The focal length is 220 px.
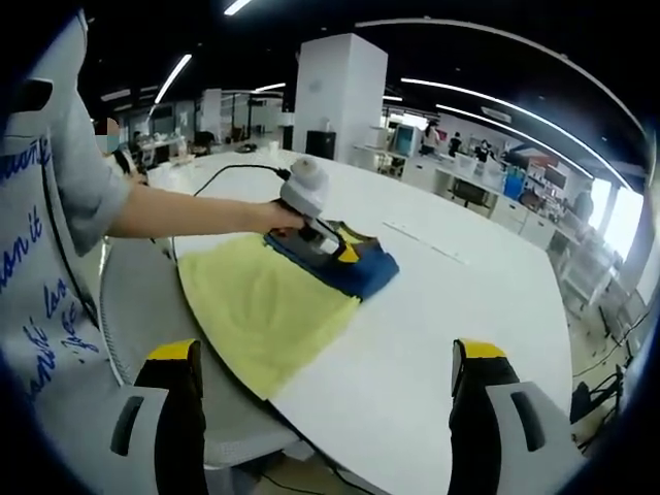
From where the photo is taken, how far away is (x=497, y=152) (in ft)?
13.439

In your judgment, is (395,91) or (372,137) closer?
(372,137)

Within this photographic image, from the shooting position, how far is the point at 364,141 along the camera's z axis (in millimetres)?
2711

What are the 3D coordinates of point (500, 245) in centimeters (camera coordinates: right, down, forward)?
(69.2, -1.1, 66.2)

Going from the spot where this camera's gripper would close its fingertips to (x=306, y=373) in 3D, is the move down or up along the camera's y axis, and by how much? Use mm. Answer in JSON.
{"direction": "down", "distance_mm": 118}

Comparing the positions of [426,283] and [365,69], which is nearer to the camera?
[426,283]

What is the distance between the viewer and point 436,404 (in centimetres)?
22.2

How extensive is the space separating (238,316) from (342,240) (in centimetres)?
21.9

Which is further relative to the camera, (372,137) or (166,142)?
(166,142)

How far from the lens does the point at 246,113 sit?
523.7 centimetres

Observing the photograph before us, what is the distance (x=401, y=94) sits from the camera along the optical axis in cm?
489.0

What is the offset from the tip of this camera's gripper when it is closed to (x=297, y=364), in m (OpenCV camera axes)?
(-0.051, 0.108, 0.148)

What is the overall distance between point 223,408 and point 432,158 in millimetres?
3362

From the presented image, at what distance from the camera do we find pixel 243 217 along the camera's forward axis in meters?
0.285

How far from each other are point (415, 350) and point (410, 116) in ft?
18.060

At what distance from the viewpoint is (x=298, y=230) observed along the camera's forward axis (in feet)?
1.095

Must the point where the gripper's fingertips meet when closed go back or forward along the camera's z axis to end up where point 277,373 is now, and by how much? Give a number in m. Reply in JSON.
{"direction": "forward", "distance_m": 0.132}

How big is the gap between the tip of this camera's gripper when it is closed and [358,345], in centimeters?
21.3

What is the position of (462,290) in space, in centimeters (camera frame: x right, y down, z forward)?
(32.5, 9.9, 44.0)

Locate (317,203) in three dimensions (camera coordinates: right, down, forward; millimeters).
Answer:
(-12, -62, 298)

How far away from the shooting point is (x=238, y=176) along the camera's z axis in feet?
3.316

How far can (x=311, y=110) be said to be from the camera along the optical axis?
9.458 ft

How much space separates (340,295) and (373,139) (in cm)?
269.9

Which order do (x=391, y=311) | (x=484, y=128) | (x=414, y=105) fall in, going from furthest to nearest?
(x=414, y=105) → (x=484, y=128) → (x=391, y=311)

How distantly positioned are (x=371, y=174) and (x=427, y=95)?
5.908 metres

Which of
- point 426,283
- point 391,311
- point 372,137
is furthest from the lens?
point 372,137

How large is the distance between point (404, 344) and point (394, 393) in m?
0.091
